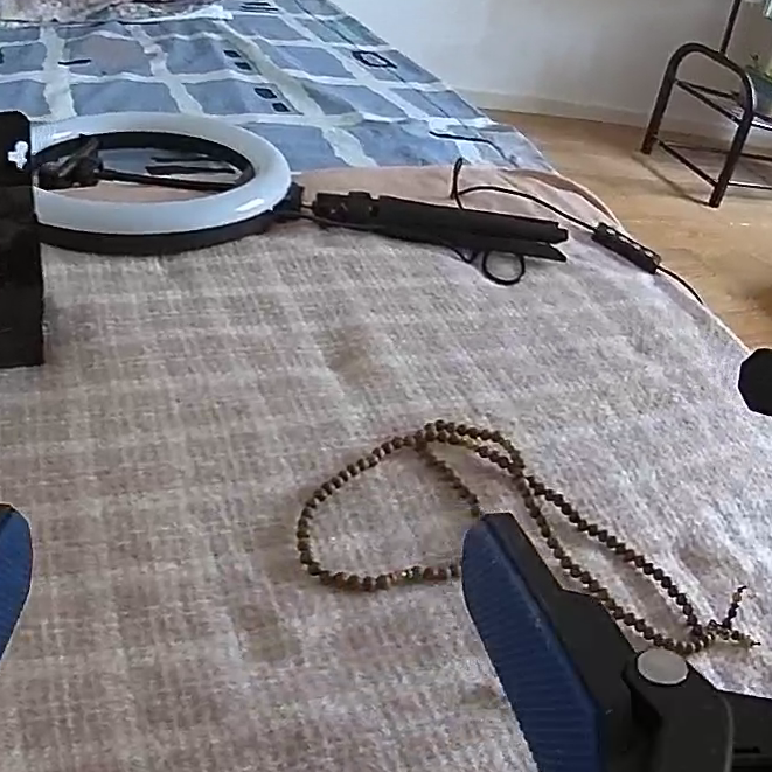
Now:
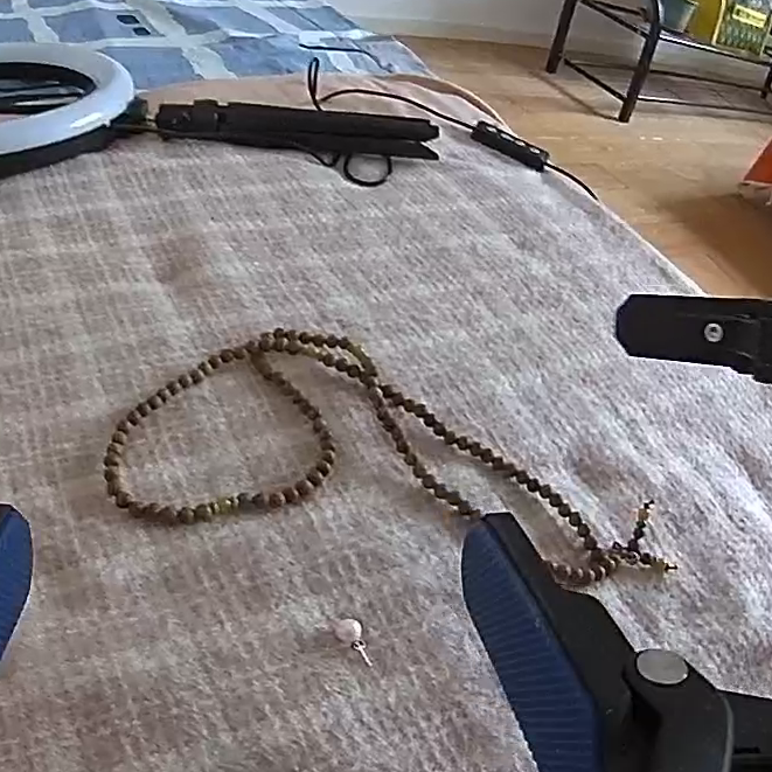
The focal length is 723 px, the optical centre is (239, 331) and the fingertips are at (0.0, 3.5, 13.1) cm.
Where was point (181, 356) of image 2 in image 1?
[356, 441]
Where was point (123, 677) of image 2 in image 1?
[319, 720]
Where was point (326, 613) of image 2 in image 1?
[483, 671]
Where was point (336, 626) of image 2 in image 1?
[490, 682]
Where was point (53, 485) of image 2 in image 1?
[250, 551]
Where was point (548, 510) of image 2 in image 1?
[659, 591]
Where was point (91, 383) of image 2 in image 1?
[279, 461]
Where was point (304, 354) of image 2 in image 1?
[462, 445]
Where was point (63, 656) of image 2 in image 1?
[267, 702]
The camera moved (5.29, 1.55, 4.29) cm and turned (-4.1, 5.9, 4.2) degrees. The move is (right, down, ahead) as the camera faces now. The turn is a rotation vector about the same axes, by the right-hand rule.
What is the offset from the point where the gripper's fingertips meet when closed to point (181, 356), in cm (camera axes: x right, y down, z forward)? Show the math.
Match in image 1: (356, 441)
Lens distortion: small
Without the rotation = (356, 441) rotated by (4.1, -5.9, -4.2) degrees = (286, 382)
Disparity in x = 286 − 181 = 105 px
Pixels from centre = 286 − 239 = 47 px
Depth = (focal length × move right − pixels from centre × move ahead) / disparity = (723 × 5.29 − 47 × 4.29) / 105 = (3824.67 − 201.63) / 105 = 3623.04 / 105 = 34.5 cm
Right of the camera = (x − centre x) × depth / focal length = (181 − 239) × 34.5 / 723 = -2.8 cm
Down from the camera = (y − centre y) × depth / focal length = (356 − 331) × 34.5 / 723 = 1.2 cm
Offset = (right, down, depth) − fingertips = (-2.8, 1.2, 34.5) − (0.0, 3.5, 13.1) = (-2.8, -2.3, 21.4) cm
Would closing now pinch that exact spot? no
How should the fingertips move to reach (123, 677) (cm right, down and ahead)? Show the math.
Match in image 1: (319, 720)
Lens distortion: too large to triangulate
Depth by eye ≈ 21.7 cm
Right of the camera ≈ -3.8 cm
Down from the camera ≈ 11.5 cm
Offset = (right, down, depth) − fingertips = (-3.8, 11.5, 21.7) − (0.0, 3.5, 13.1) = (-3.8, 8.0, 8.6) cm
Would closing now pinch that exact spot? no
